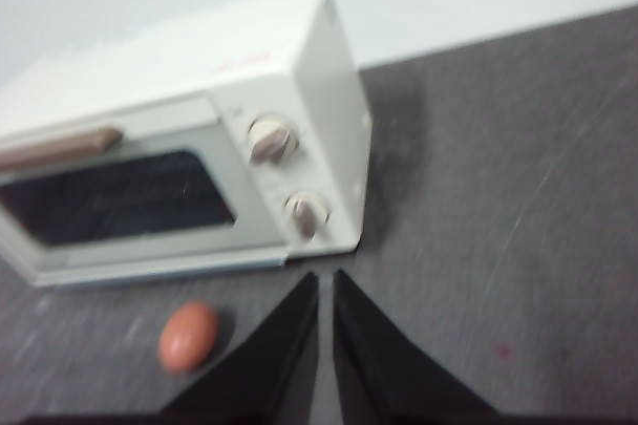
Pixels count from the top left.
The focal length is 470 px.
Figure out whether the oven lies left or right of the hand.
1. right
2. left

2

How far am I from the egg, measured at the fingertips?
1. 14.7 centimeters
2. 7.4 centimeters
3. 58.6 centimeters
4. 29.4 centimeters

4

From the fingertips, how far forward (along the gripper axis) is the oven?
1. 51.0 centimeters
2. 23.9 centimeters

2

